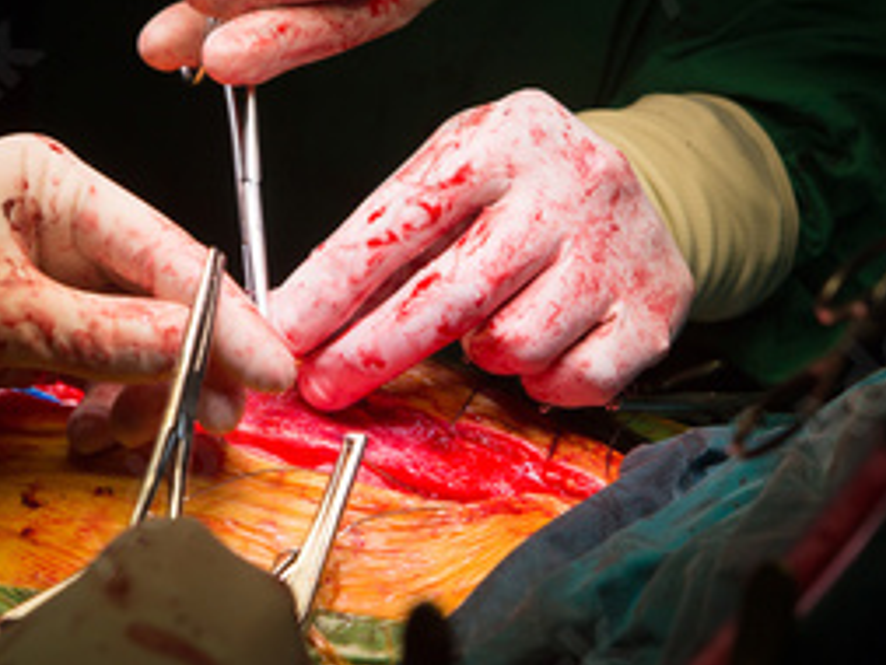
Question: depth of the glove cuff at (712, 194)
(A) 533 millimetres (B) 1216 millimetres (C) 805 millimetres (D) 352 millimetres
Answer: A

